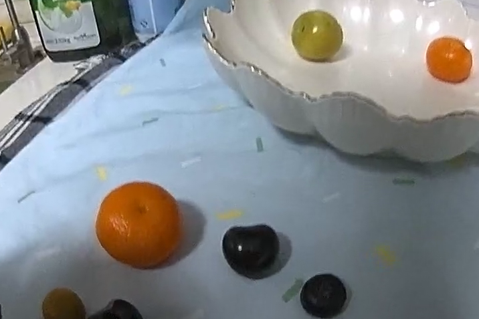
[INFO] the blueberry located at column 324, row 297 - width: 0.02 m.
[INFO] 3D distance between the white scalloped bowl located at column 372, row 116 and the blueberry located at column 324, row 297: 0.10 m.
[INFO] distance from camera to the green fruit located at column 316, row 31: 0.34 m.
